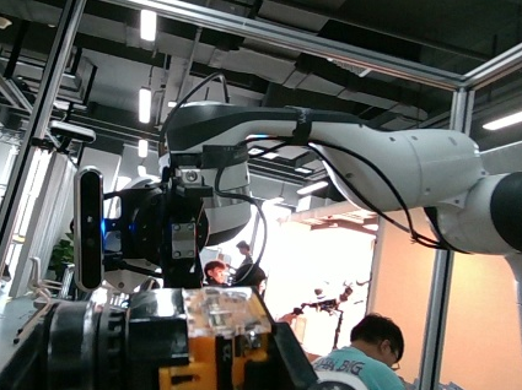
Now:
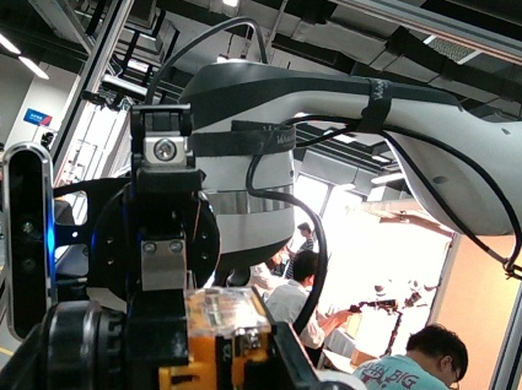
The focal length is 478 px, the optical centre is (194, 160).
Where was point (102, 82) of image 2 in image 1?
[50, 128]
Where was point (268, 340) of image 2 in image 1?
on the gripper
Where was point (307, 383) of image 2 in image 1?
on the gripper
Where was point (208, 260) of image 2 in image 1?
moved
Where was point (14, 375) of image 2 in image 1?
on the gripper
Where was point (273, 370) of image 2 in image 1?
on the gripper
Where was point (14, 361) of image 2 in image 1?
on the gripper
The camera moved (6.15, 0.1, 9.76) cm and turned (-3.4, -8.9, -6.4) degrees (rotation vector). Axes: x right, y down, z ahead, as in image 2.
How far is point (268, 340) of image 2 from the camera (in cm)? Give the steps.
In image 1: it moves with the camera, so can't triangulate
Depth ~ 13.5 cm
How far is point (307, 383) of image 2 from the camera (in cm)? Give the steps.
In image 1: it moves with the camera, so can't triangulate
Depth ~ 11.8 cm
